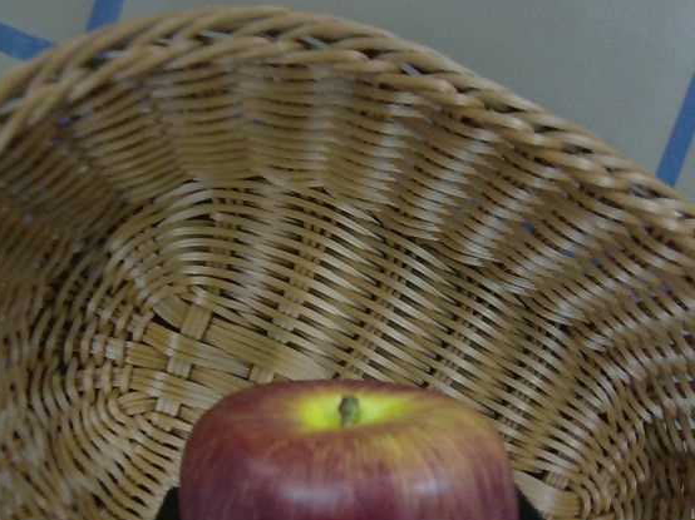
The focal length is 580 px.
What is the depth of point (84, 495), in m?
0.23
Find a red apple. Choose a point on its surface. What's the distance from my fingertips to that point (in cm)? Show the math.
Where the fingertips would meet: pixel (339, 508), depth ≈ 16.0 cm
Red apple: pixel (336, 489), depth ≈ 11.8 cm
Forward = object depth - fingertip depth = 11.8 - 16.0 = -4.2 cm
Right of the fingertips ≈ -0.4 cm
Down from the fingertips ≈ -1.9 cm
Total distance = √(forward² + right² + down²) = √((-4.2)² + (-0.4)² + (-1.9)²) = 4.6 cm
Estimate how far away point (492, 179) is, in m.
0.19
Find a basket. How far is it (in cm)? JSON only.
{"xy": [200, 204], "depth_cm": 21.9}
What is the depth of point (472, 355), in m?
0.23
